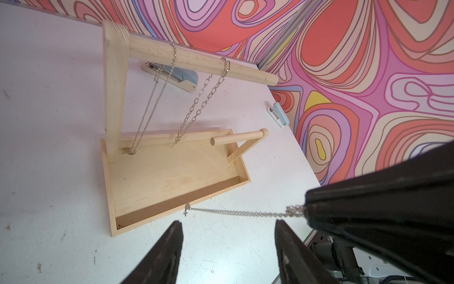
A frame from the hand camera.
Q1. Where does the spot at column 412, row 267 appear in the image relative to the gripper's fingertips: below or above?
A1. below

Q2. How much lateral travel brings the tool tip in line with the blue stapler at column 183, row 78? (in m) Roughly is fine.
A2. 0.13 to the left

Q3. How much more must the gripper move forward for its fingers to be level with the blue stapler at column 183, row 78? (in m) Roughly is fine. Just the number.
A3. 0.41

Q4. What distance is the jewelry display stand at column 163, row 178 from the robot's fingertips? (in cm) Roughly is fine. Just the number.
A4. 28

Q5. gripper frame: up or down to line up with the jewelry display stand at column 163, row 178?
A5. down

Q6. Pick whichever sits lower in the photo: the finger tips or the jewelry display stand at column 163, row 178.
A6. the finger tips

